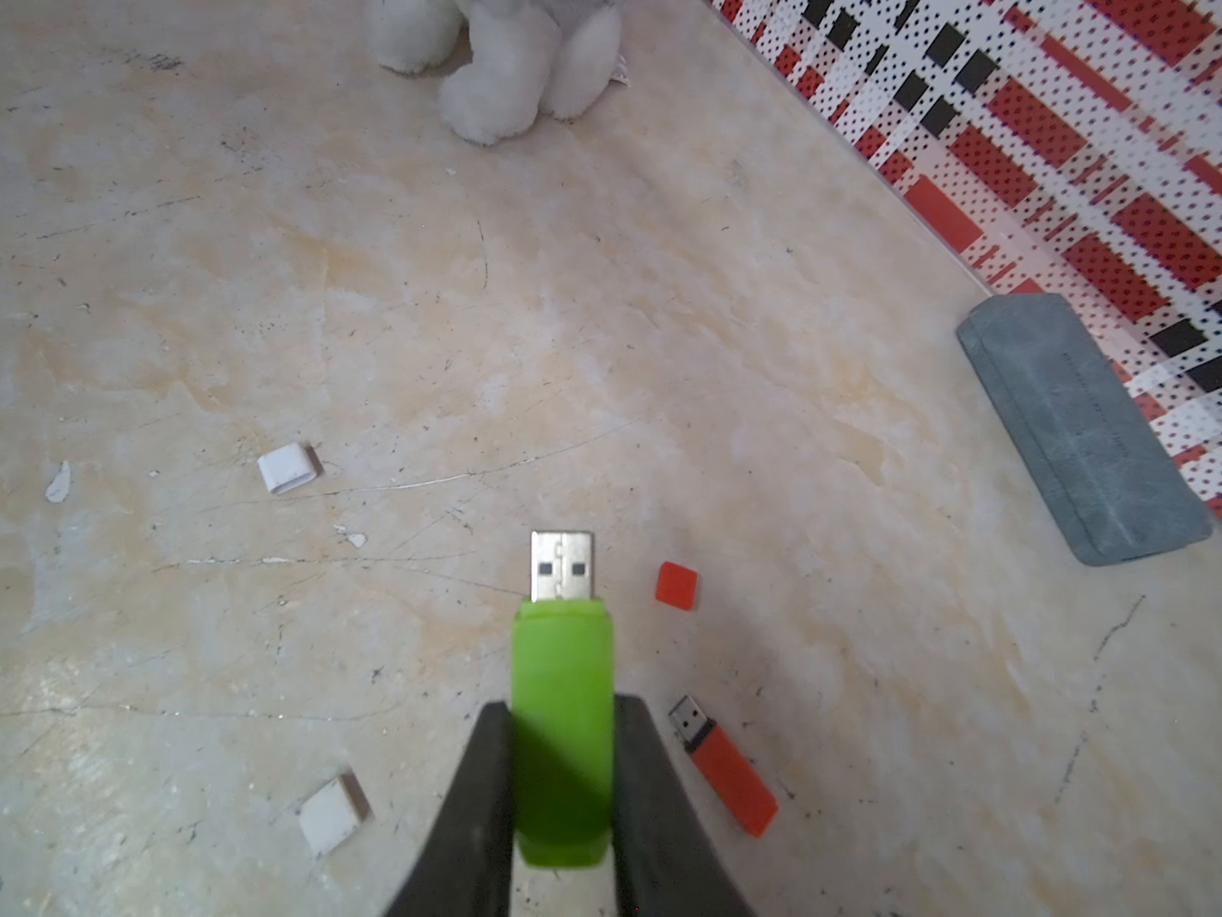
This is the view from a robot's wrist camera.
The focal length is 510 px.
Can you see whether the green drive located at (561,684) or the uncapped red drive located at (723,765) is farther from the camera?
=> the uncapped red drive
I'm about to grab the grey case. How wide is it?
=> ~7.3 centimetres
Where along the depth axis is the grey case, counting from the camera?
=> ~29.7 centimetres
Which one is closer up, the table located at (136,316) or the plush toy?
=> the table
